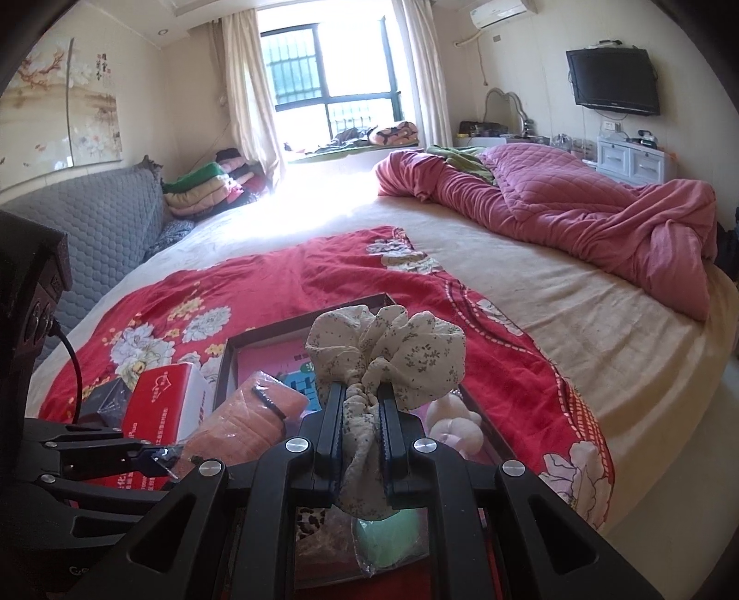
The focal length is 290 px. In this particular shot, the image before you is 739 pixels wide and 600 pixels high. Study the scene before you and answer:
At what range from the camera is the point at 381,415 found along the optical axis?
9.8 cm

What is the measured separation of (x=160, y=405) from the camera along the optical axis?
0.186m

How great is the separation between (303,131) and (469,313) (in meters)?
3.556

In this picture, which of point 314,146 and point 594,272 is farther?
point 314,146

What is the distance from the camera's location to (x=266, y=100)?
197.6 centimetres

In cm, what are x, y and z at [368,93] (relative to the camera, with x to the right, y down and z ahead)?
(5.4, -284.7, 284.3)

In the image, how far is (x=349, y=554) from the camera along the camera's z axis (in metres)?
0.132

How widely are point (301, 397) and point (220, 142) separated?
9.795 ft

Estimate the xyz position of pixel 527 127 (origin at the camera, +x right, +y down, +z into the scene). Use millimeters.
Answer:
(1586, -1839, 1982)

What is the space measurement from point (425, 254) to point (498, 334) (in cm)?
29.2

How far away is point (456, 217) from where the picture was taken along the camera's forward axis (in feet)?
2.515

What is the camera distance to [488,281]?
1.415 ft

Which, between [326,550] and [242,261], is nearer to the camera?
[326,550]

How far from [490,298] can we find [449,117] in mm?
3191

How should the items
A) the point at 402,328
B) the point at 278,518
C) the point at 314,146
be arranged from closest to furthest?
1. the point at 278,518
2. the point at 402,328
3. the point at 314,146

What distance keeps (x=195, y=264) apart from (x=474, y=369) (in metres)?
0.867

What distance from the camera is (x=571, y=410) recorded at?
20.1 cm

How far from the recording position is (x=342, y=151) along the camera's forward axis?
2.628 metres

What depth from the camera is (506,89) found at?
1.990 meters

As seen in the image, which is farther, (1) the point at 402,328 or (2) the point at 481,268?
(2) the point at 481,268

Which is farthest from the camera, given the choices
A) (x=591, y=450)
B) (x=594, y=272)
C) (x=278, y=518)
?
(x=594, y=272)

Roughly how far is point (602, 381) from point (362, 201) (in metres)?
1.053

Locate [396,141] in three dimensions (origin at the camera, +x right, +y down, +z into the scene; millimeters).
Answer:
(346, -1861, 2631)
